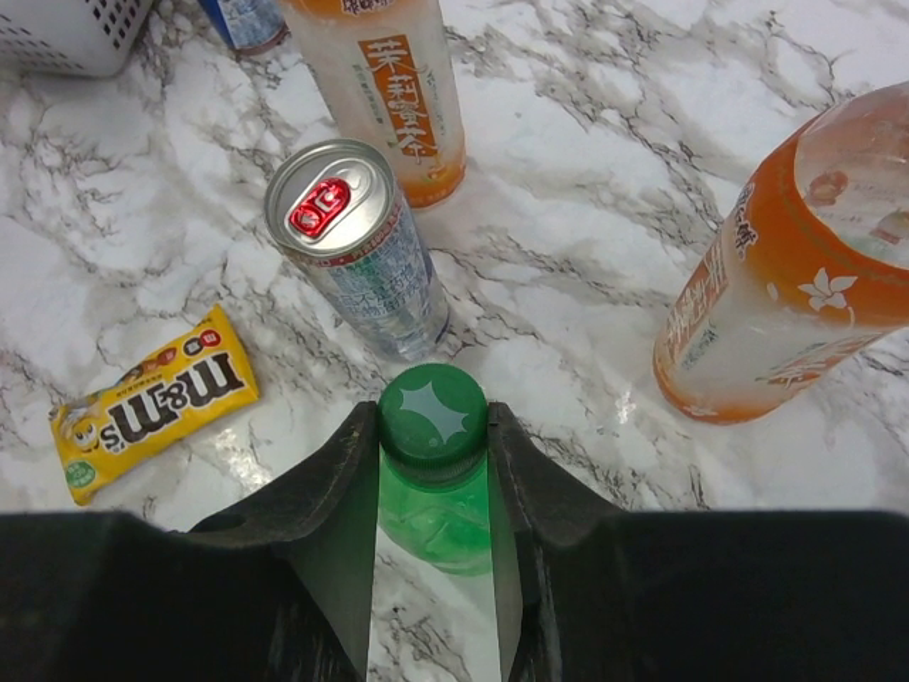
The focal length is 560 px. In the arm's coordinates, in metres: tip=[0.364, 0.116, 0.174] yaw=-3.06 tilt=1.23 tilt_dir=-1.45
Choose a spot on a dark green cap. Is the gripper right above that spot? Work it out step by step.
Dark green cap: pixel (433, 417)
Where the gripper would land: (435, 417)
Offset right in the image ≈ 0.002 m
Offset up in the image ≈ -0.002 m
Image right, in the arm's axes = (cos(yaw), sin(yaw)) = (cos(-3.06), sin(-3.06)) = (-0.997, -0.082)
Image up, in the arm's axes = (-sin(yaw), cos(yaw)) = (0.082, -0.997)
Move = offset right × image right + offset up × image up = 0.002 × (-0.997, -0.082) + (-0.002) × (0.082, -0.997) = (-0.002, 0.002) m
Target = tip + move = (0.364, 0.116) + (-0.002, 0.002) = (0.362, 0.118) m
Distance to move = √((-0.002)² + 0.002²) = 0.003 m
Lined up (within 0.02 m)? 0.003 < 0.02, so yes
